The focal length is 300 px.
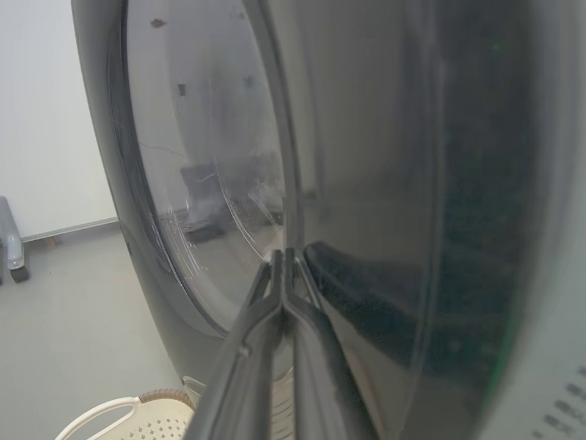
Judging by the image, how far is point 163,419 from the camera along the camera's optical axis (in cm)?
36.5

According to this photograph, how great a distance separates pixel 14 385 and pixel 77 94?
0.83m

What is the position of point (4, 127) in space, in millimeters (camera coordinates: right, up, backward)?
(-860, 276, -844)

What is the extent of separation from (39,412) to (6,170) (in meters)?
0.78

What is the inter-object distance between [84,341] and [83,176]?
0.64m

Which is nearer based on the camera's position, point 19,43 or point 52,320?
point 52,320

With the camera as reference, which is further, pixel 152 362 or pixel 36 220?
pixel 36 220

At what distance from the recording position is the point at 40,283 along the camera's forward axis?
2.668ft

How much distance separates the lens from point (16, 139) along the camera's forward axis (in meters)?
0.87

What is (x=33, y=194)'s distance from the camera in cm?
95.2

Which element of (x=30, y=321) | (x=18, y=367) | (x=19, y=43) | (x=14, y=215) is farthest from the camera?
(x=14, y=215)

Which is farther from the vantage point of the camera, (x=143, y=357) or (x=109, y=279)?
(x=109, y=279)

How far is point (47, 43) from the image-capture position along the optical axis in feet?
2.74

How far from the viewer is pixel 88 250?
0.99 m

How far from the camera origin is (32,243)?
1015 millimetres

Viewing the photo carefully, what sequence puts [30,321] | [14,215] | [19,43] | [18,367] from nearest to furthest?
[18,367], [30,321], [19,43], [14,215]

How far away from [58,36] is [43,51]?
0.201ft

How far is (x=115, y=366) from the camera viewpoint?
58.0 centimetres

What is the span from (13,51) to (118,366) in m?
0.92

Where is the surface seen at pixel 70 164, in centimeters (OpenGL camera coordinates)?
(-75.5, 19.0, -98.9)

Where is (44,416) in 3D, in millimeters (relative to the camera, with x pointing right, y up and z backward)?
(-421, -333, -480)

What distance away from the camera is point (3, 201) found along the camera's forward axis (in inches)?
35.66

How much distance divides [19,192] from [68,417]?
79.4 centimetres
